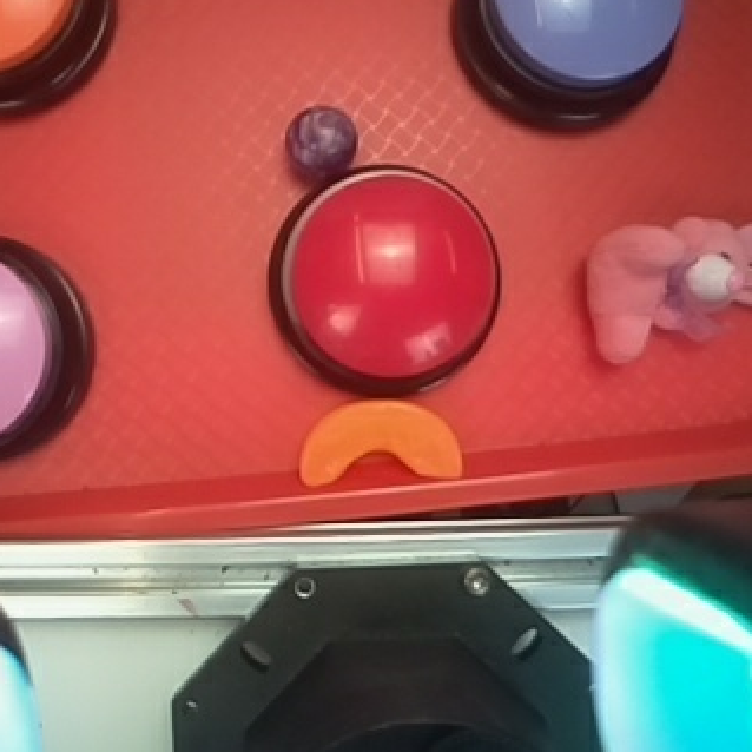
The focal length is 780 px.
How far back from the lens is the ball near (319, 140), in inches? 10.9 in
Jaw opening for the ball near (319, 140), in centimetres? 2.6 cm
